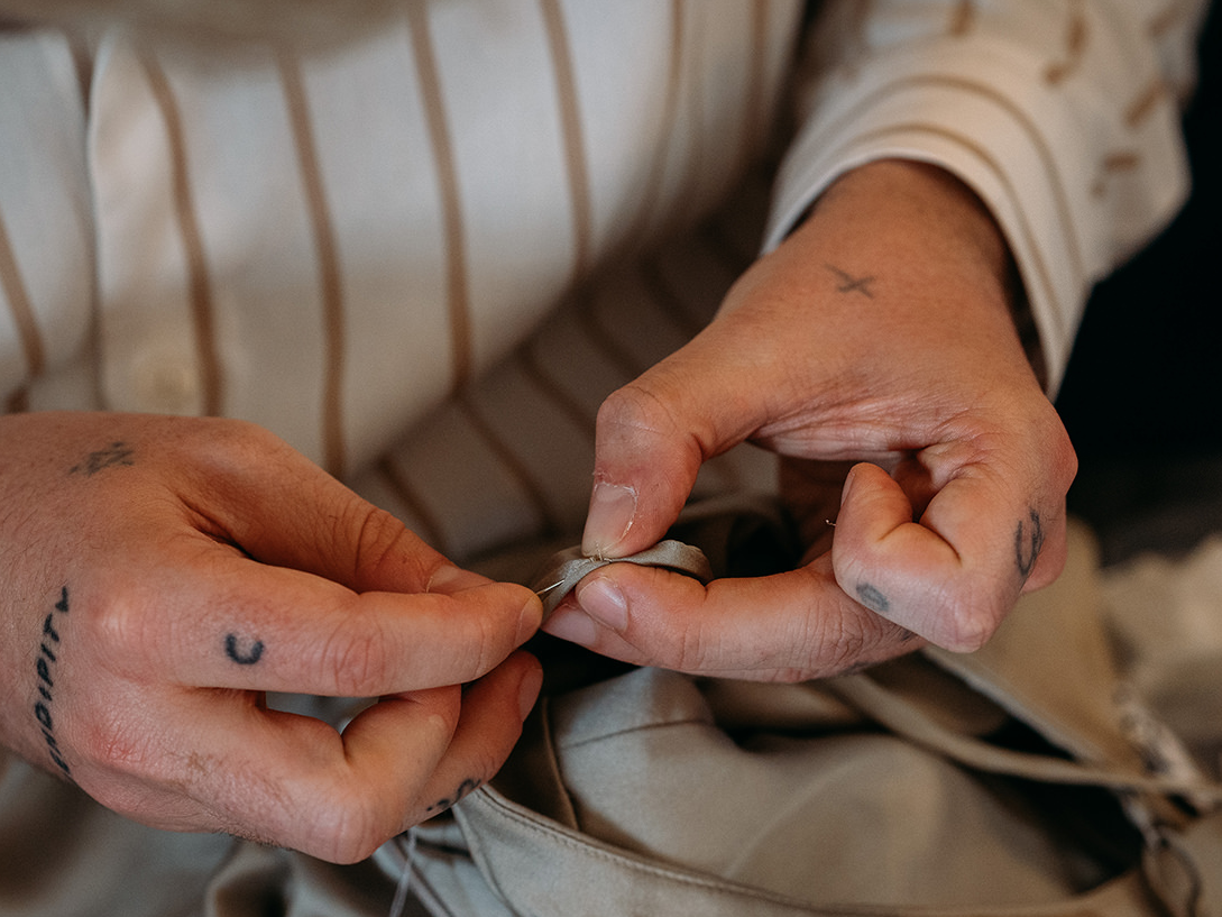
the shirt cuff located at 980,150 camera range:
27.9 cm
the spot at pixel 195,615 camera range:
18.9 cm
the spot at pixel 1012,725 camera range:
27.5 cm
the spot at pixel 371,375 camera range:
28.5 cm
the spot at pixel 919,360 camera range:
22.9 cm
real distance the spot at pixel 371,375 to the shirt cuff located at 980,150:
13.4 cm
